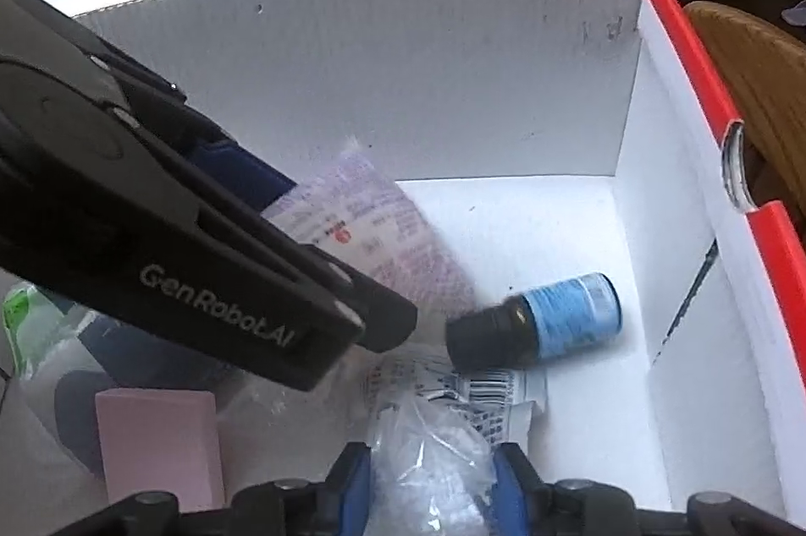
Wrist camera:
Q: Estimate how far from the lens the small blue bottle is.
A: around 0.214 meters
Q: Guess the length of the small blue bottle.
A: around 0.063 meters
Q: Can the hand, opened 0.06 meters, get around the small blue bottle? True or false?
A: true
